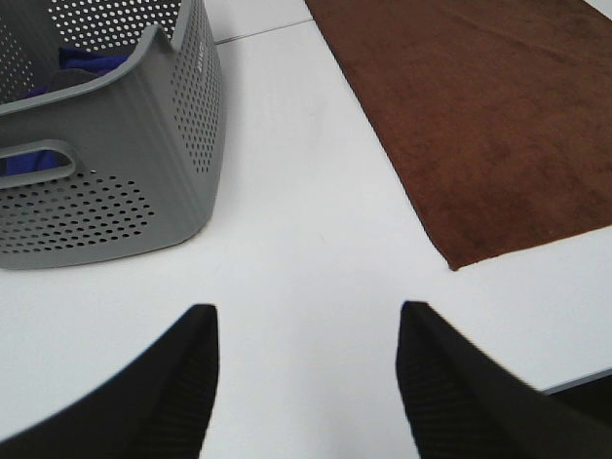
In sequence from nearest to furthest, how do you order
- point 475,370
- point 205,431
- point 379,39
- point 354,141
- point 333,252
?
point 475,370 < point 205,431 < point 333,252 < point 354,141 < point 379,39

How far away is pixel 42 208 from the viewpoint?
387 mm

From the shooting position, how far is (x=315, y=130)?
540 mm

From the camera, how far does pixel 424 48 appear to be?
0.60 metres

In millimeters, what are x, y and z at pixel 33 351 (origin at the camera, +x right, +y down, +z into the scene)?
(-230, 103, 415)

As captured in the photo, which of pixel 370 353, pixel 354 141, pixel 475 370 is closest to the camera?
pixel 475 370

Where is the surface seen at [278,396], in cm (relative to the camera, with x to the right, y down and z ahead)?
(-2.1, 12.3, 36.2)

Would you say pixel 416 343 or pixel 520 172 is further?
pixel 520 172

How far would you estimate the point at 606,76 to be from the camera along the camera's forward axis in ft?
1.72

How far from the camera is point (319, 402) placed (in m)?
0.35

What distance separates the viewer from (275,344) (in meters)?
0.39

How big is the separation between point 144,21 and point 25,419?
1.596 feet

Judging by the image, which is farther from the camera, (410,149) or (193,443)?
(410,149)

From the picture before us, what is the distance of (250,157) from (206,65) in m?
0.10

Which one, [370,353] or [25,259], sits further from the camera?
[25,259]

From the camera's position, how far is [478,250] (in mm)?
413

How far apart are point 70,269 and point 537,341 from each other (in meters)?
0.41

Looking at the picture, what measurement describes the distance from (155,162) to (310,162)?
0.18 meters

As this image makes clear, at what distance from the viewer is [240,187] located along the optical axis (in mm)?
500

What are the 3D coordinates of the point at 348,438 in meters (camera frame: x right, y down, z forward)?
(0.029, 0.143, 0.338)

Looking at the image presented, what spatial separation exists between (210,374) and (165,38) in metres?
0.33

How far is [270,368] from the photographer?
0.38m

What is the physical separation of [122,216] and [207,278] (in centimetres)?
9.0
